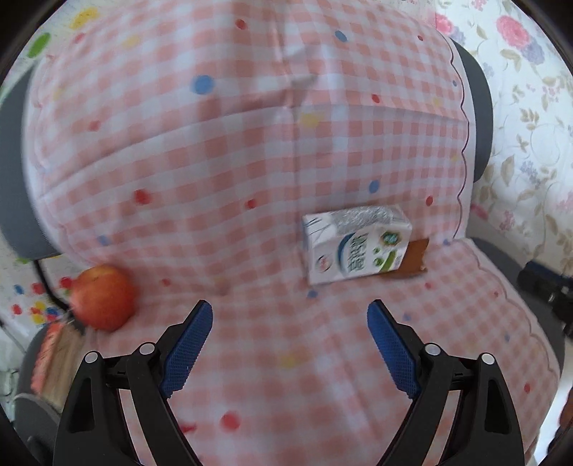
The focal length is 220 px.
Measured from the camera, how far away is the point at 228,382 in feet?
0.467

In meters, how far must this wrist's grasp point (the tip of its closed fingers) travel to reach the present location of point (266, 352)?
0.074

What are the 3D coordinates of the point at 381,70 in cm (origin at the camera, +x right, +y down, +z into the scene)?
(9.2, -17.2, 15.4)

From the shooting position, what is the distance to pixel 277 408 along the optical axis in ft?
0.423

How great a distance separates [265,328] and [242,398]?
76 millimetres

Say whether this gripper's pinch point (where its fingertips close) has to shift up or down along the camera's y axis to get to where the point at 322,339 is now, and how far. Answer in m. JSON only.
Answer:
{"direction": "down", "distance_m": 0.049}

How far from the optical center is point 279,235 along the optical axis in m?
0.225

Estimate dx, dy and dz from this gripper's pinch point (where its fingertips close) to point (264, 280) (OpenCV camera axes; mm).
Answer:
(-28, 6, 116)

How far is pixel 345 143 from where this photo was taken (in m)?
0.179

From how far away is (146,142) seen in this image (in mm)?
125

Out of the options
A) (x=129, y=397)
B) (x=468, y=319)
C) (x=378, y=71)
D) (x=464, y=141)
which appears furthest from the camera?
(x=464, y=141)

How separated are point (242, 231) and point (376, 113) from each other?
17.2 cm

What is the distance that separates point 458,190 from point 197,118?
35.2cm

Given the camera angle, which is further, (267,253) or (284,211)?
(267,253)

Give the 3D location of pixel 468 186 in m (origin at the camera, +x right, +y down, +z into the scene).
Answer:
(0.291, -0.093, 0.260)

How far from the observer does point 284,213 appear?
0.210m

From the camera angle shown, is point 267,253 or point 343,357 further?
point 267,253

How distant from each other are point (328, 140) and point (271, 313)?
173 millimetres

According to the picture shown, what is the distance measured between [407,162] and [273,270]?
0.200 metres

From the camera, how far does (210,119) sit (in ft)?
0.427

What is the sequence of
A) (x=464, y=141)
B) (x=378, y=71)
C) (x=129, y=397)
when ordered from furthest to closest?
(x=464, y=141), (x=378, y=71), (x=129, y=397)

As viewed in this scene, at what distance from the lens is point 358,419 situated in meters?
0.118

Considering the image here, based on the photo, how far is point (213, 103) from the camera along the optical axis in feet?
0.406

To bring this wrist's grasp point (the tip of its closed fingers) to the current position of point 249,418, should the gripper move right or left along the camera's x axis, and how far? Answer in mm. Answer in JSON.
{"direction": "left", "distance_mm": 28}

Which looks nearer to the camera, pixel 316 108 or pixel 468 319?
pixel 316 108

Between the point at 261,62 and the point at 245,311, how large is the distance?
22.5cm

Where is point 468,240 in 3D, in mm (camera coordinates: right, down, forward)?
(311, -6, 288)
